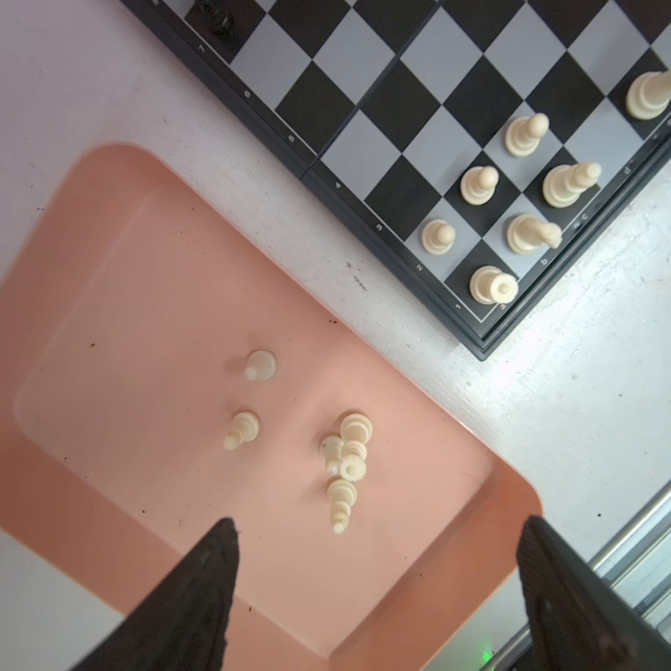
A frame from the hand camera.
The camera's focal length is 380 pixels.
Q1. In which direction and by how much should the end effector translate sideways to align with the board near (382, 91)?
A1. 0.006 meters to the right.

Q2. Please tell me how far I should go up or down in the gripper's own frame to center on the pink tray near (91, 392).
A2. 0.038 meters down.

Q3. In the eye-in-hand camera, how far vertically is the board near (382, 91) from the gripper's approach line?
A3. 0.103 meters up.

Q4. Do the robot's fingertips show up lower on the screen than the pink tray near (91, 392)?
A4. Yes.

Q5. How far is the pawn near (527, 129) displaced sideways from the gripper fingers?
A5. 0.068 meters to the right.

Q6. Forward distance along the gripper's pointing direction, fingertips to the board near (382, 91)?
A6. About 0.142 meters.

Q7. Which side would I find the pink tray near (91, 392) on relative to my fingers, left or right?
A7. Left.

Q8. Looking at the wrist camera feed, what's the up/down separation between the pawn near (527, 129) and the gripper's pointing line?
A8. 0.089 meters up.

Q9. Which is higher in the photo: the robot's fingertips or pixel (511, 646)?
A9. The robot's fingertips.

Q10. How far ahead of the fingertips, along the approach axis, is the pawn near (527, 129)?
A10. About 0.118 meters.

